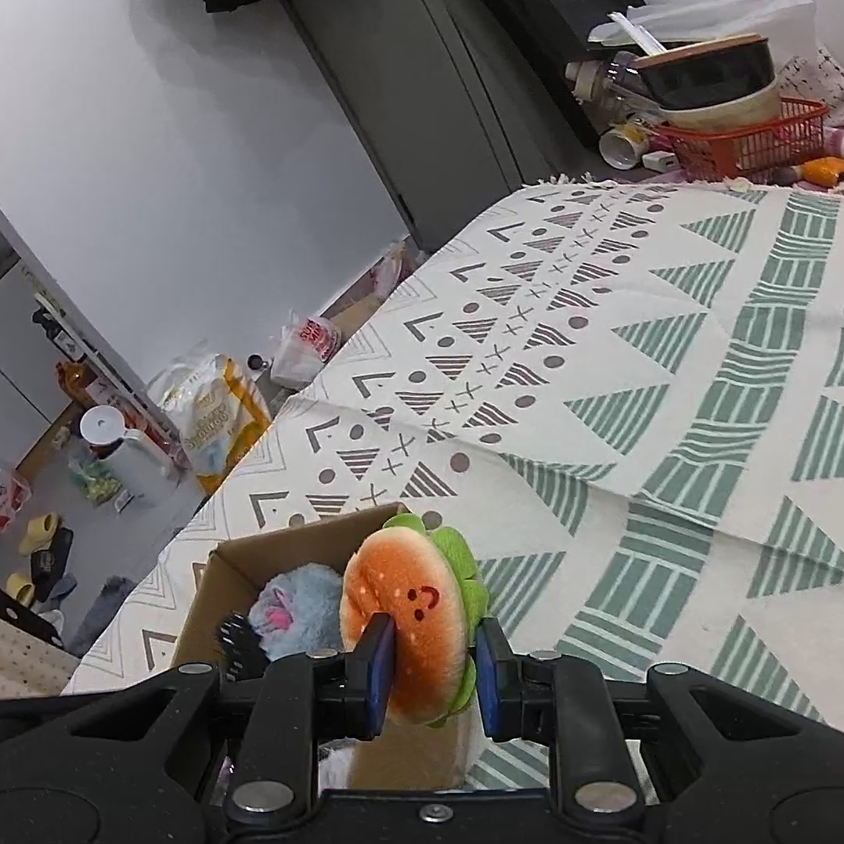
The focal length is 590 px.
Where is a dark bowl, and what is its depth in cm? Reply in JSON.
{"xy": [721, 71], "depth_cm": 43.3}
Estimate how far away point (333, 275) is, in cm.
157.1
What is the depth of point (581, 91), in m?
0.649
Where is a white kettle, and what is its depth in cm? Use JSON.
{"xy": [125, 449], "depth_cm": 134.4}
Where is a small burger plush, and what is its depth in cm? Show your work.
Position in the image: (408, 573)
Edges: (396, 721), (425, 528)
Size in pixels = sqrt((425 - 396)**2 + (721 - 528)**2) = 195 px
True size ~ 5.0 cm
Depth = focal length * true size / size in pixels = 590 * 5.0 / 195 = 15.1 cm
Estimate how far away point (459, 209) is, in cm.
151.1
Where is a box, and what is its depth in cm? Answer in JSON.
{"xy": [408, 757], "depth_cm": 23.5}
